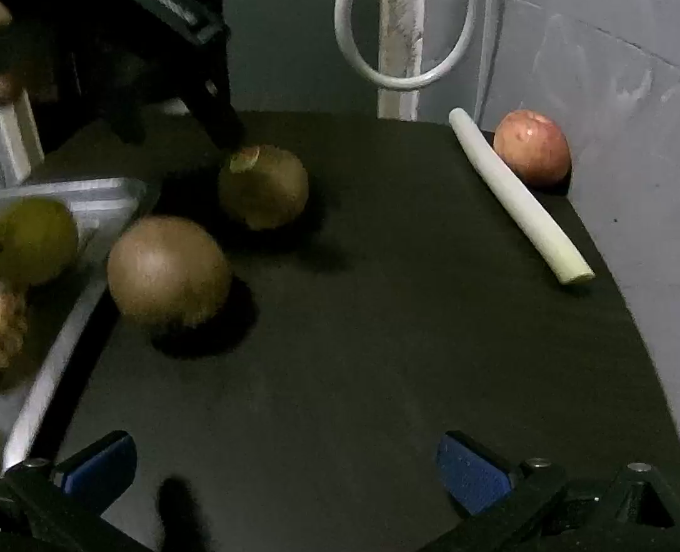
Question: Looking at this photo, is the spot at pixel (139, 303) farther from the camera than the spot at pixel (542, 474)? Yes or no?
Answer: yes

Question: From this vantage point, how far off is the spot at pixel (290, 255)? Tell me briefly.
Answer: 27.6 cm, roughly.

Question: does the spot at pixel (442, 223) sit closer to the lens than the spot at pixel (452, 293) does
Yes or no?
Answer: no

